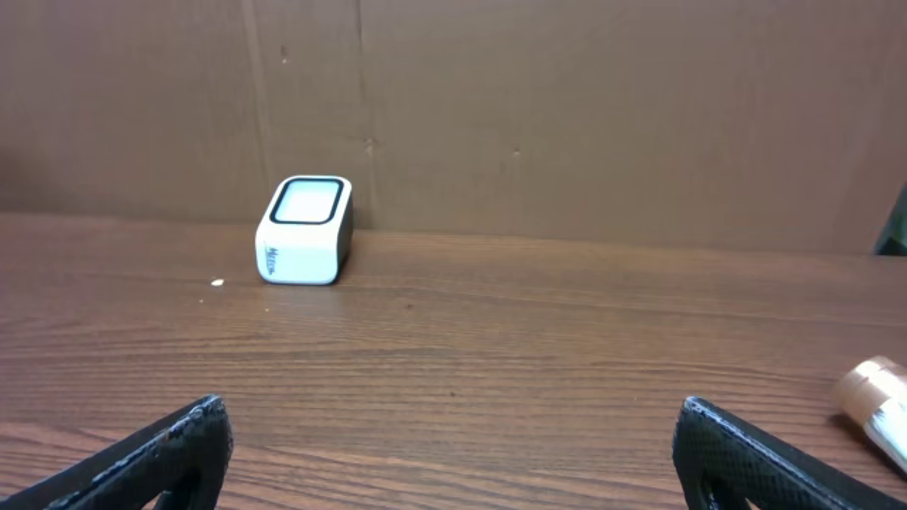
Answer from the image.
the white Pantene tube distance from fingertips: 365 mm
